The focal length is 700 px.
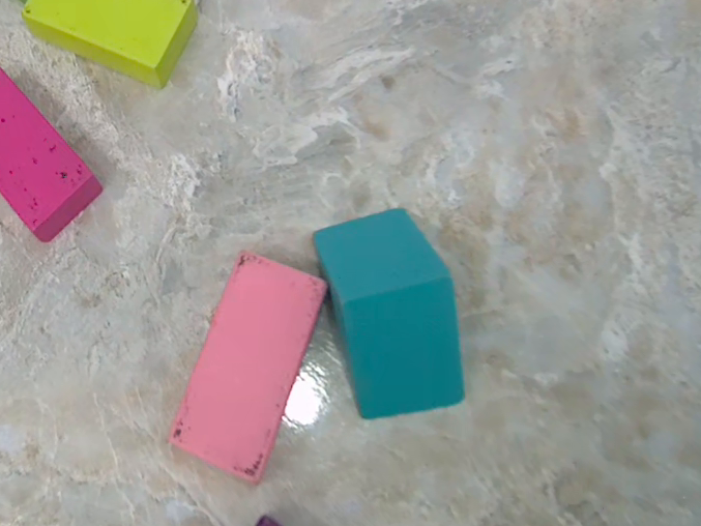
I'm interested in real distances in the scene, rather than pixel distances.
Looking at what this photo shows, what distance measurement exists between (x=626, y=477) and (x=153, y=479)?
13.3 cm

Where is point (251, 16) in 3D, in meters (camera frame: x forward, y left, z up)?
(0.259, 0.038, 0.086)

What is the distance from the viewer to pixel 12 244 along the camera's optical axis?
22.9 centimetres

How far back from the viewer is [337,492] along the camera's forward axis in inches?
8.70

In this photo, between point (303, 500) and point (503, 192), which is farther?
point (503, 192)

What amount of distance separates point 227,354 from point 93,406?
0.049m

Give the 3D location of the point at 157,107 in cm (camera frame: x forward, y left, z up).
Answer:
(24.6, 7.0, 5.3)

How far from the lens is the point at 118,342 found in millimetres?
224

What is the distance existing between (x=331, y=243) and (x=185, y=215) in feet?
0.166

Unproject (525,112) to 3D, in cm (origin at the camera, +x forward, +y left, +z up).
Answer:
(25.8, -5.2, 4.7)

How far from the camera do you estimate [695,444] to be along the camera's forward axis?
0.772ft

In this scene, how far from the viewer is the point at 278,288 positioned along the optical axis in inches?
8.63

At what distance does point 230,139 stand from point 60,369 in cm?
9.6

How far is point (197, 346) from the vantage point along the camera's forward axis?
22.7cm

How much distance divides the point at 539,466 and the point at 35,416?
152 mm

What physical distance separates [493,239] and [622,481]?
71 mm

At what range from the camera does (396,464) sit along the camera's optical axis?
225 mm

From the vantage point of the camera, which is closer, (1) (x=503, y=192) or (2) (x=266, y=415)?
(2) (x=266, y=415)

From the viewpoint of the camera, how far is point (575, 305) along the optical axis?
24.3cm

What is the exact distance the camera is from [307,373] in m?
0.229
